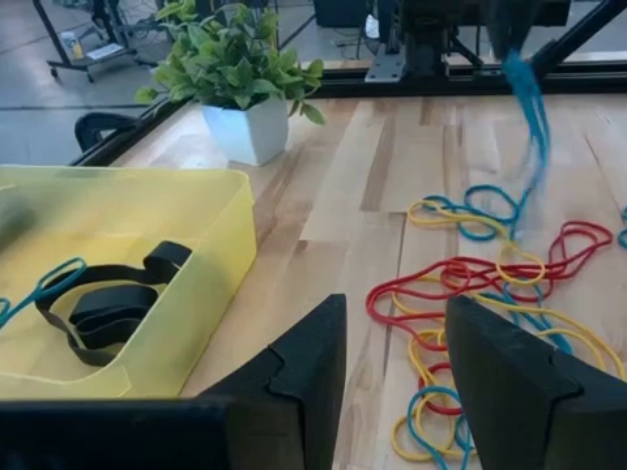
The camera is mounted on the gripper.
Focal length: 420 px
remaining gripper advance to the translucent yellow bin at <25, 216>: 27.0 cm
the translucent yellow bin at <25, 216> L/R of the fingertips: left
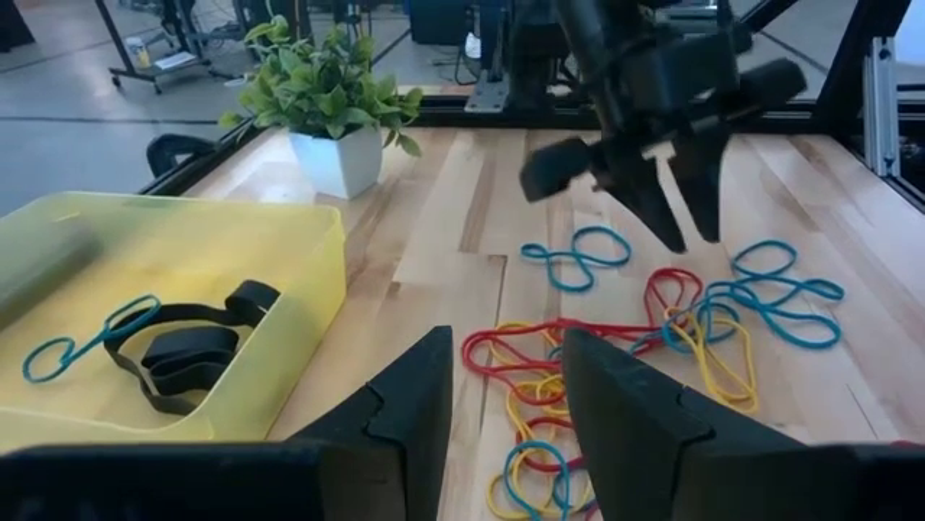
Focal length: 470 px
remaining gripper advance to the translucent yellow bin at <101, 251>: 27.4 cm
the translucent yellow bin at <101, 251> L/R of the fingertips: left
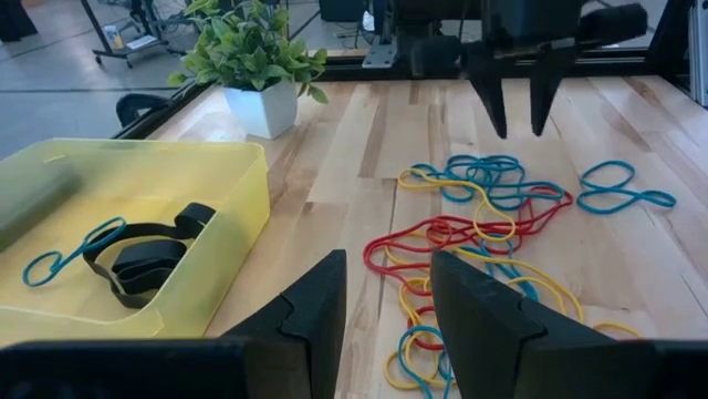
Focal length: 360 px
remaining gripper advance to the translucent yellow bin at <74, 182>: 27.0 cm
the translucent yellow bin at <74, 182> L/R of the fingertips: left
